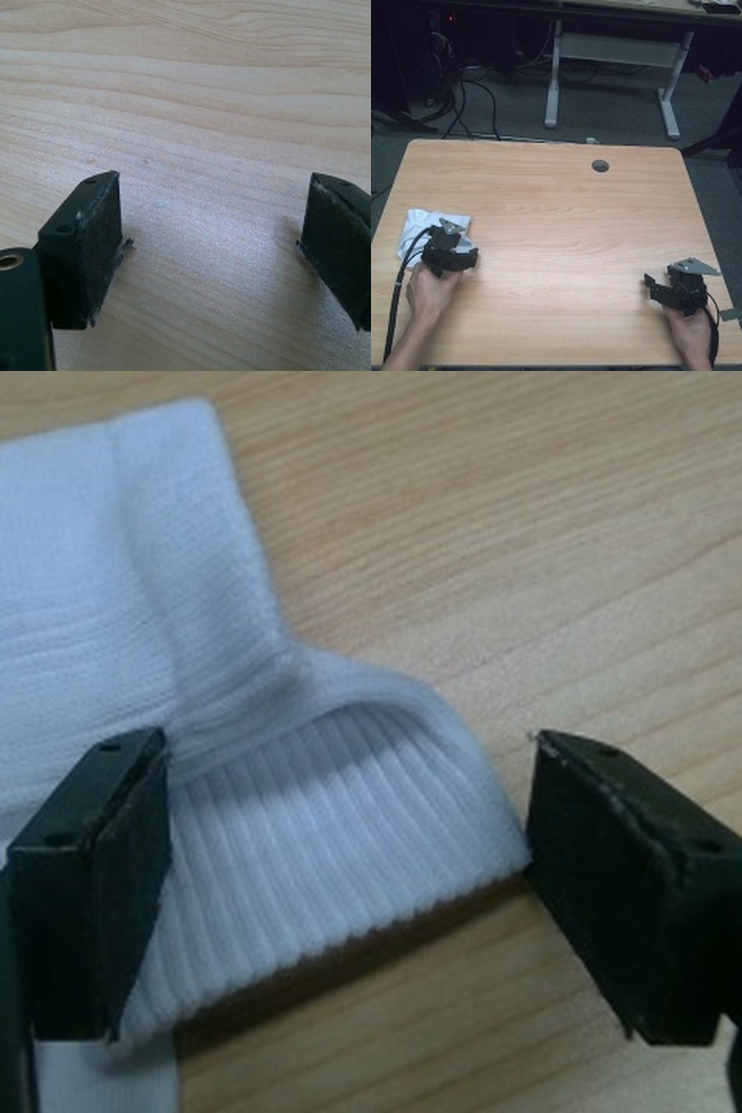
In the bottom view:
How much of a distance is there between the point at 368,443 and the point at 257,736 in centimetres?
8.1

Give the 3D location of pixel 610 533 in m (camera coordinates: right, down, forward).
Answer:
(0.046, -0.041, 0.138)

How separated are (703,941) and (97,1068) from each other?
69mm

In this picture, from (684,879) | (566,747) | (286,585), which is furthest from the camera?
(286,585)

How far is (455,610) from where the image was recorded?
129 millimetres

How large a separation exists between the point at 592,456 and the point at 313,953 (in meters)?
0.12

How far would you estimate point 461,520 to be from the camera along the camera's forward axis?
0.448ft

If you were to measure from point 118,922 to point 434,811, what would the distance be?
44 millimetres

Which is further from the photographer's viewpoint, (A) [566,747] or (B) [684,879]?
(A) [566,747]

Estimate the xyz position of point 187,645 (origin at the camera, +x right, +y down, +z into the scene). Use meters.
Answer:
(-0.027, -0.014, 0.095)

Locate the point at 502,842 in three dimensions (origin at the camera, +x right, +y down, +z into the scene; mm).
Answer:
(17, 14, 94)

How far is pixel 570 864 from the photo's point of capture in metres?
0.09

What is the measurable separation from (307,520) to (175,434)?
3.1 cm

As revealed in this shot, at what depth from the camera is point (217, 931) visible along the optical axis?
0.09 m

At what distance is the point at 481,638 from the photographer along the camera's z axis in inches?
4.99

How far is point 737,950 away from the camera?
70 millimetres

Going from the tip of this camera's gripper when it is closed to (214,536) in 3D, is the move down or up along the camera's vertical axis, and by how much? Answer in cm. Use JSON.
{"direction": "up", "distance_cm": 3.8}

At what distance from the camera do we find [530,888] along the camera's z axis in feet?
0.33

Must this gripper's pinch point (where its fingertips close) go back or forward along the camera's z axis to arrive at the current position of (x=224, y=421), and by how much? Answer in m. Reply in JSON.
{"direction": "forward", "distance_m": 0.029}

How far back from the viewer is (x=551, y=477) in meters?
0.14

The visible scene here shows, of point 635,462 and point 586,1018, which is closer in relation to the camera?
point 586,1018

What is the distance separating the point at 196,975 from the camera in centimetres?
8.4

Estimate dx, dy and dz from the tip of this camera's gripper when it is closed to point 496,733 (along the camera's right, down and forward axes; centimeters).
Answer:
(2.6, -0.9, 0.6)

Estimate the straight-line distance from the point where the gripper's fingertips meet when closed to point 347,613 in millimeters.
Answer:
34

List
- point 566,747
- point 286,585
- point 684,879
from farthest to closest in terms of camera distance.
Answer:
point 286,585, point 566,747, point 684,879

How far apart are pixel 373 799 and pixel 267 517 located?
0.07m
